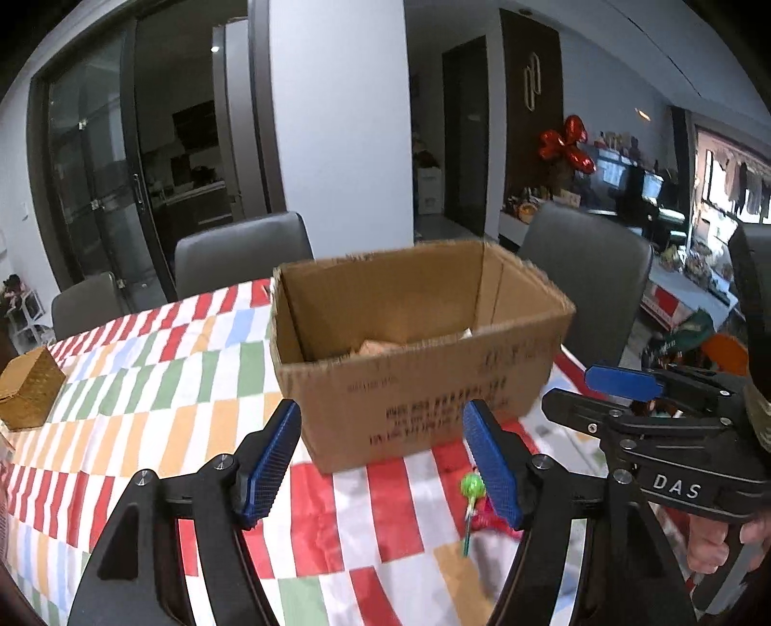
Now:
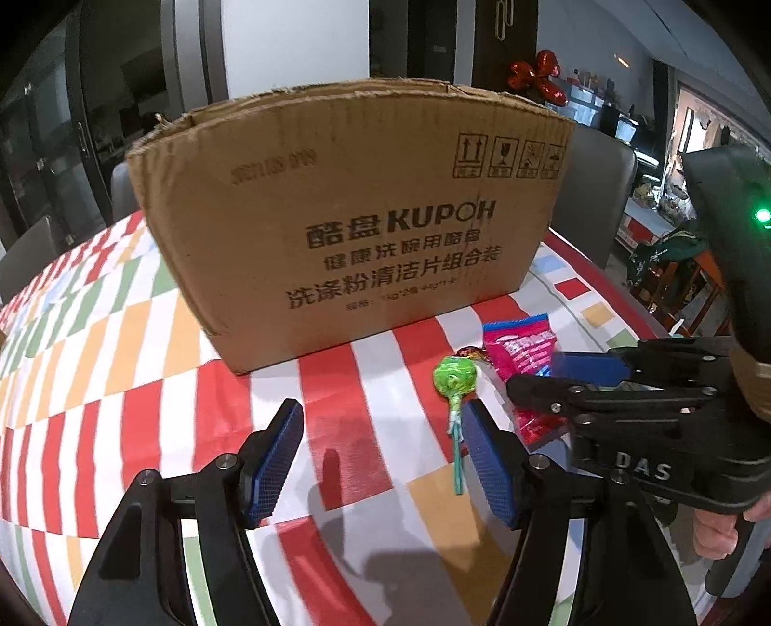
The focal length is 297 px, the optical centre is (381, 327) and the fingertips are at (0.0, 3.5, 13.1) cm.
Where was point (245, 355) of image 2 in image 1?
[331, 465]
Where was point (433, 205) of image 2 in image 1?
[464, 389]
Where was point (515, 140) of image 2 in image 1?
[523, 342]
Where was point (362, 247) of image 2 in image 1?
[418, 415]
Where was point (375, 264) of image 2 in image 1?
[424, 421]
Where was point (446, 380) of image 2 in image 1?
[467, 487]
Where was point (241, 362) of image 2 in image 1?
[327, 468]
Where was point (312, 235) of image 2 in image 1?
[389, 412]
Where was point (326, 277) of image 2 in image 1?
[394, 429]
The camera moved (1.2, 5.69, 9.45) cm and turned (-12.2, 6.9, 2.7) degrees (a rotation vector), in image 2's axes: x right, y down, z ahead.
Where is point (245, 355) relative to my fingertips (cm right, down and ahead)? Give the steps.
Same point in image 1: (331, 465)
Lens distortion: too large to triangulate
Depth ≈ 16.6 cm
Right of the camera ≈ -8.3 cm
Down from the camera ≈ 1.7 cm
From the fingertips = (right, down, depth) - fingertips = (-8.3, 1.7, 16.6) - (0.0, 3.5, 13.1) = (-8.3, -1.8, 3.5) cm
If I closed now, would that point be between the fingertips? no
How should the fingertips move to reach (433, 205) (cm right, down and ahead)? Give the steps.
Same point in image 1: (464, 389)
Lens distortion: too large to triangulate
Depth ≈ 13.5 cm
Right of the camera ≈ 2.6 cm
Down from the camera ≈ -6.0 cm
From the fingertips = (right, down, depth) - fingertips = (2.6, -6.0, 13.5) - (0.0, 3.5, 13.1) = (2.6, -9.5, 0.4) cm
If I closed now, would that point be between the fingertips? no
